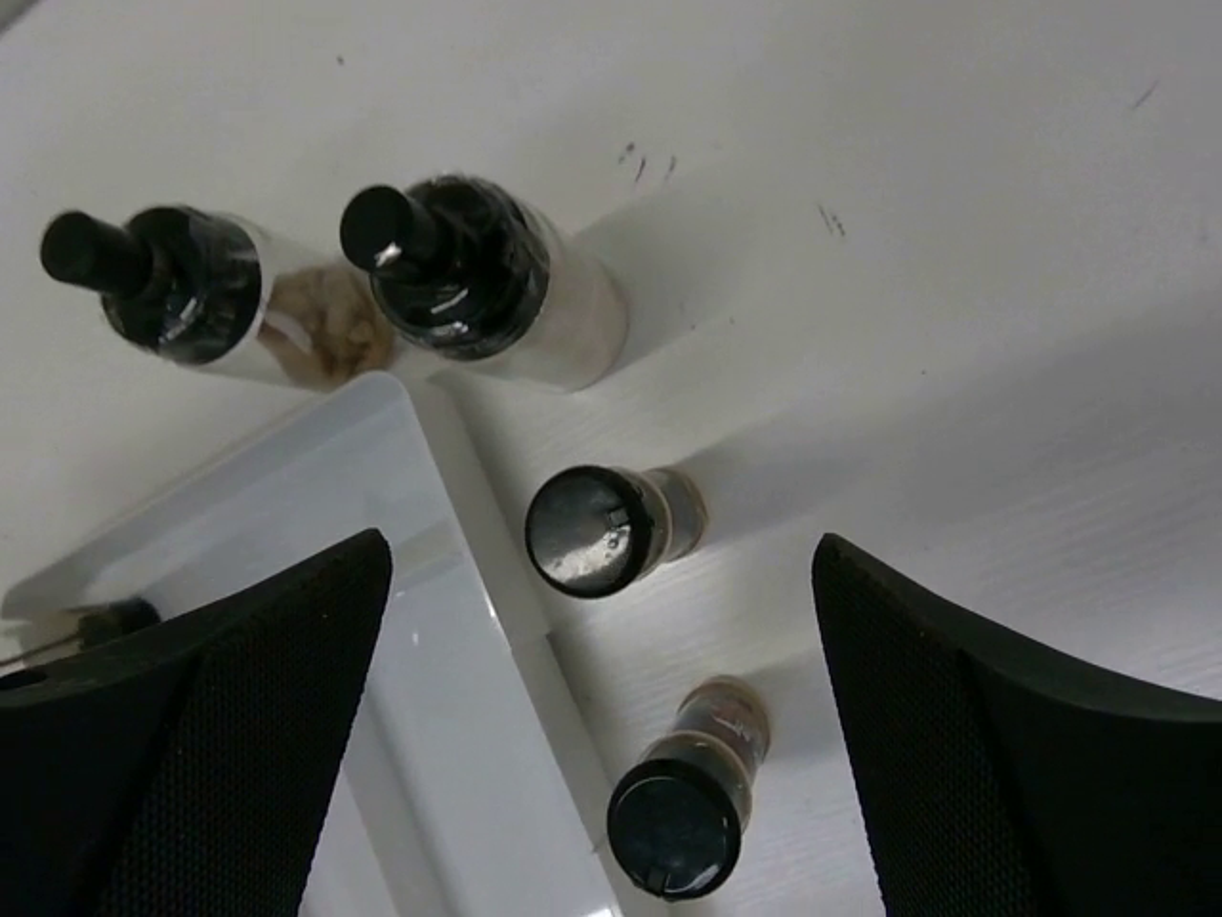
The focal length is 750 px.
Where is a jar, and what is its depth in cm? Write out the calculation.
Position in the image: (604, 526)
Opposite edges: (583, 467), (642, 578)
Size in pixels = sqrt((642 - 583)^2 + (578 - 467)^2) = 126 px
Physical size: about 3.8 cm
Depth = focal length * physical size / size in pixels = 750 * 3.8 / 126 = 22.6 cm
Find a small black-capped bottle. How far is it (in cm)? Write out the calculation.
Position in the image: (472, 272)
Opposite edges: (445, 356), (522, 202)
Size in pixels = sqrt((522 - 445)^2 + (356 - 202)^2) = 172 px
Physical size: about 5.5 cm
Depth = focal length * physical size / size in pixels = 750 * 5.5 / 172 = 24.0 cm
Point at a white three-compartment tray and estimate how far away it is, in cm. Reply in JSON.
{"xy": [468, 801], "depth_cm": 34.6}
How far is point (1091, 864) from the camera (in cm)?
6.3
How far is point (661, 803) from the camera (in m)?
0.219
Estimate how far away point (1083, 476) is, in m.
0.282
